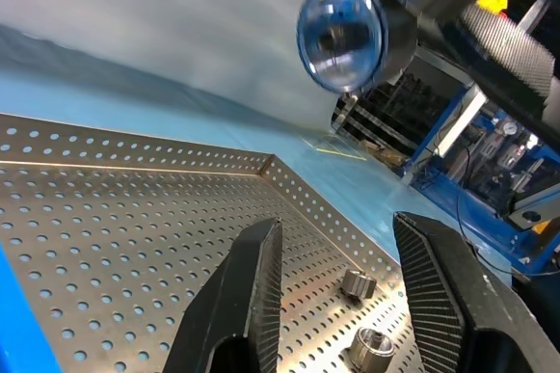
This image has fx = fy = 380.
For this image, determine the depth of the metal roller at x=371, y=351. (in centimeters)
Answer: roughly 29.9 centimeters
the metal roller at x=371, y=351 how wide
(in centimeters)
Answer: roughly 3.3 centimeters
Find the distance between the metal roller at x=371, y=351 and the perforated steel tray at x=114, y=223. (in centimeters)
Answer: roughly 22.1 centimeters
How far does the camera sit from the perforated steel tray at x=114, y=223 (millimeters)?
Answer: roughly 283 millimeters
